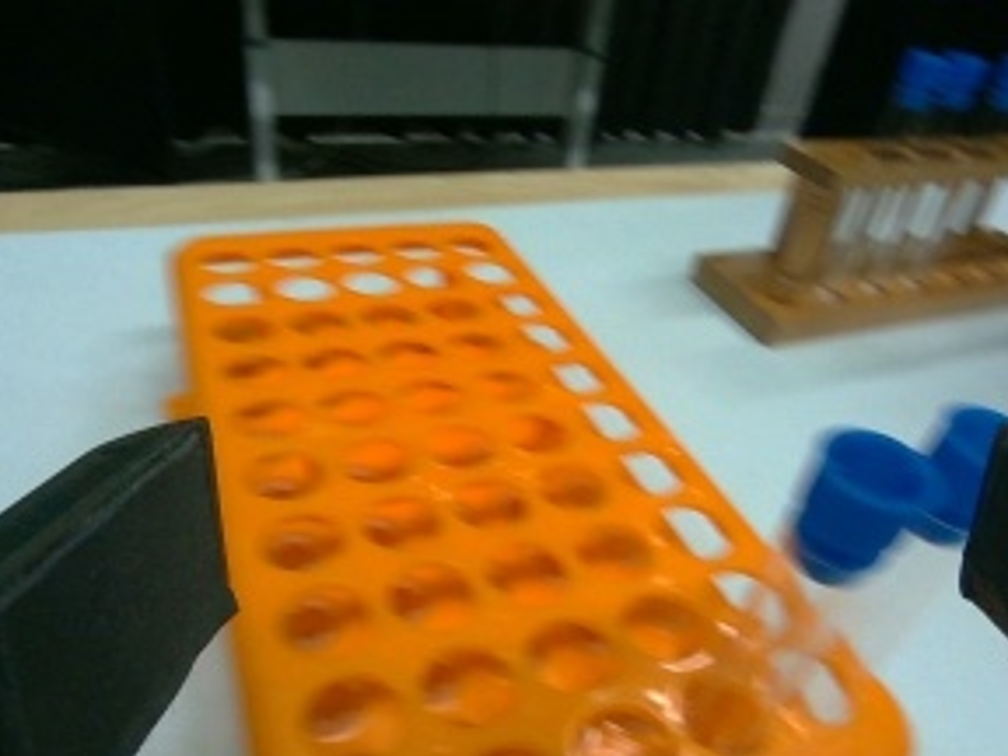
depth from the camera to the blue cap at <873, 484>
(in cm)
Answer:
10.5 cm
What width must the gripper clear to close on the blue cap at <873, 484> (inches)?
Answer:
0.6 in
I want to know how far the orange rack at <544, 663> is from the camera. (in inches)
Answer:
6.1 in
